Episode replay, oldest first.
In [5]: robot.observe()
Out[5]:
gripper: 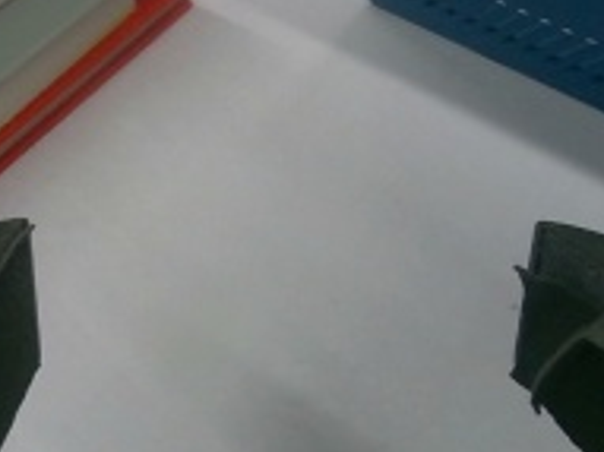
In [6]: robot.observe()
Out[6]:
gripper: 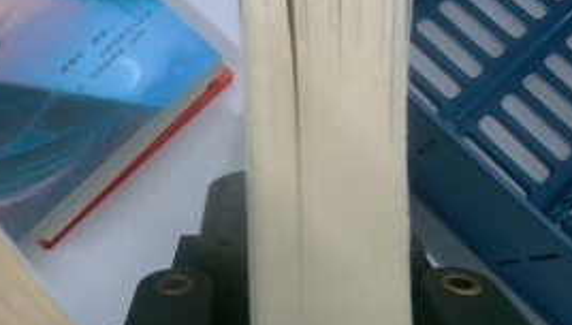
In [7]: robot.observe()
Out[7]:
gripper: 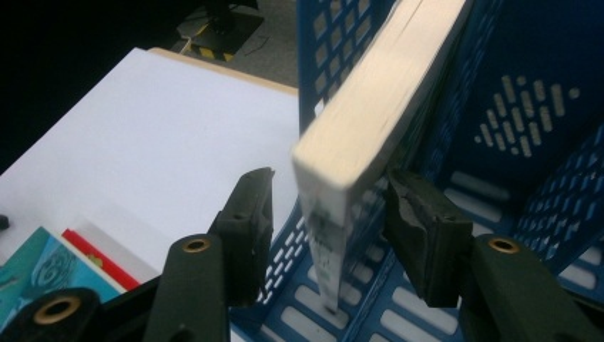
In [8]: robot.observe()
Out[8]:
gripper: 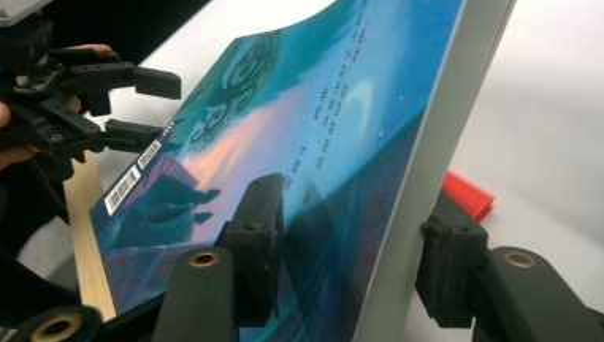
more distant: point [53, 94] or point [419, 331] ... Point [53, 94]
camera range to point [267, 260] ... 73 millimeters
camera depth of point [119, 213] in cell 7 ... 408 millimeters
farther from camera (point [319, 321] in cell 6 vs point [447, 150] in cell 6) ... Point [447, 150] in cell 6
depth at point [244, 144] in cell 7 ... 424 millimeters
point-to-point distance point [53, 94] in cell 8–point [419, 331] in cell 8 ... 293 millimeters
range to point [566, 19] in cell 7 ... 181 millimeters
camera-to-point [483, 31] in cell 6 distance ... 357 millimeters
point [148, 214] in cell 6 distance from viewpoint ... 308 millimeters
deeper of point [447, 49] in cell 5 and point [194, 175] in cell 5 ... Point [447, 49] in cell 5
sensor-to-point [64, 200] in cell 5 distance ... 174 millimeters
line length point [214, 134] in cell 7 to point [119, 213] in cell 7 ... 163 millimeters
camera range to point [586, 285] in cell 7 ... 266 millimeters
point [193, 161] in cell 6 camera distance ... 320 millimeters
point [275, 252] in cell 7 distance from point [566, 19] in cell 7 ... 249 millimeters
